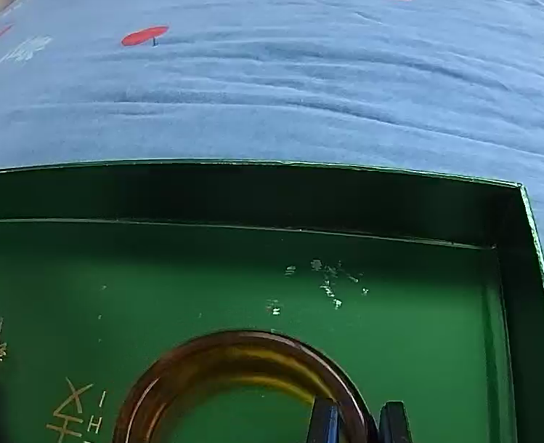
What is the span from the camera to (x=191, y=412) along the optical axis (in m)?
0.13

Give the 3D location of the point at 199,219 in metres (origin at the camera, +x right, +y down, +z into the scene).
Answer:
(-0.030, -0.001, 0.183)

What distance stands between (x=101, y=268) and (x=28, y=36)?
0.47 m

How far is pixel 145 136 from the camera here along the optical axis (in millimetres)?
248

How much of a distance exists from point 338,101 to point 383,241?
11.9cm

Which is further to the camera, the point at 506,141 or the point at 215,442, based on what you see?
the point at 506,141

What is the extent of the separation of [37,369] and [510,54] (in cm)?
37.3

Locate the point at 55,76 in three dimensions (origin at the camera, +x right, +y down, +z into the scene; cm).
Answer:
(-19.2, -13.1, 34.6)

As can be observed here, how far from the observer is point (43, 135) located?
271 mm

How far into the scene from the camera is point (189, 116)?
0.26 meters

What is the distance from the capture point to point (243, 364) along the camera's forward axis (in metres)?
0.13

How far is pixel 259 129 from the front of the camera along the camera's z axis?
23.9 cm

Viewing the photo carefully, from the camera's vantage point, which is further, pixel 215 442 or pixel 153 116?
pixel 153 116

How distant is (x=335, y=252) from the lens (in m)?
0.17

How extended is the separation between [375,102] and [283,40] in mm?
117

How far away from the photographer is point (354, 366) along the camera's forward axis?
135mm

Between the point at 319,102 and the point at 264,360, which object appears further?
the point at 319,102

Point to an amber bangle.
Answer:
[200, 375]
